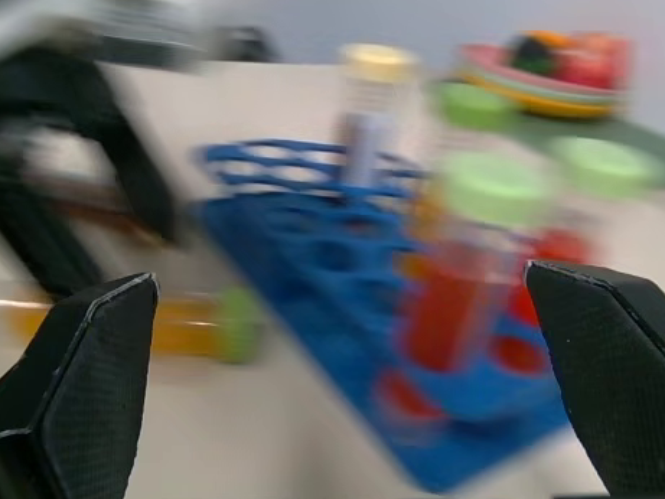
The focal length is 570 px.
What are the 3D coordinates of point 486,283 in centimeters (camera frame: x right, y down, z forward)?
(5.1, 1.1, 19.4)

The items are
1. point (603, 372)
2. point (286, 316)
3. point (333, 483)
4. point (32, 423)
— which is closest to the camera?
point (32, 423)

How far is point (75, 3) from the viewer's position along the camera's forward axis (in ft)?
0.529

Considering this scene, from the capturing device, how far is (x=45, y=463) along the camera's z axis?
5.9 cm

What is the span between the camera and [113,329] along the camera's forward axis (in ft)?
0.262

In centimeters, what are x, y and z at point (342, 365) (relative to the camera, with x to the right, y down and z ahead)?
(0.4, 5.2, 25.2)

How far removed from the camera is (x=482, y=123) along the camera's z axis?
0.845 feet

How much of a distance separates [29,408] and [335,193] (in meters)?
0.277

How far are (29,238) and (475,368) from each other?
0.165 metres

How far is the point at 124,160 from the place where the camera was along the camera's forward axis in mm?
255

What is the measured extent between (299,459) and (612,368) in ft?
0.529

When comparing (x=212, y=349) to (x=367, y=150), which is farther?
(x=367, y=150)

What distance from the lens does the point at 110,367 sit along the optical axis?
77mm

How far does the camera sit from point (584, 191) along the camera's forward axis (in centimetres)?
21.3

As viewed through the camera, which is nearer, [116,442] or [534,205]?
[116,442]

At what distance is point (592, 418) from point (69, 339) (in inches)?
2.91

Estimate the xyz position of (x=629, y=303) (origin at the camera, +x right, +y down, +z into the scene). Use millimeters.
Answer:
(39, 7, 78)

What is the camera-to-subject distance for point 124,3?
15.9 centimetres

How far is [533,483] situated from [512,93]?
52.5 cm

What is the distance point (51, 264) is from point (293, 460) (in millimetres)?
115

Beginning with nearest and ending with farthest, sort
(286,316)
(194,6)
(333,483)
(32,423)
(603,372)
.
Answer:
1. (32,423)
2. (603,372)
3. (194,6)
4. (333,483)
5. (286,316)

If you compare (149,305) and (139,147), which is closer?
(149,305)

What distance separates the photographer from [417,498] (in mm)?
211
